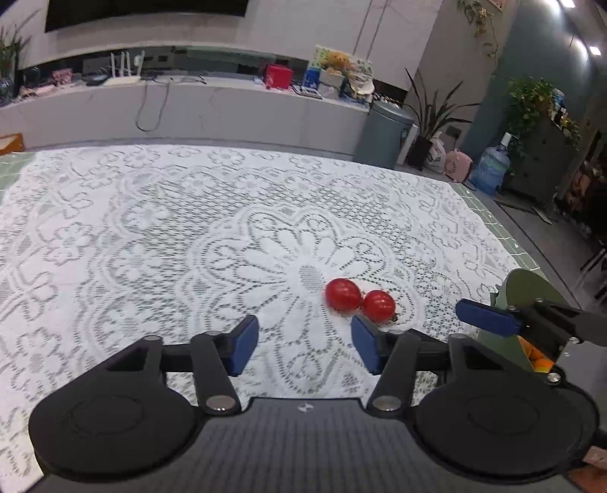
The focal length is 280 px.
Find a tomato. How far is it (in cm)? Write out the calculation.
Location: (342, 295)
Opposite edges: (325, 294), (361, 294)
Size in pixels = 361 − 325 = 36 px
Physical size ≈ 3.4 cm
Depth = focal length × physical size / size in pixels = 280 × 3.4 / 36 = 26.4 cm
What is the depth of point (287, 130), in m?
1.46
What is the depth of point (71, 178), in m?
0.30
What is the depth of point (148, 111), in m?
1.15
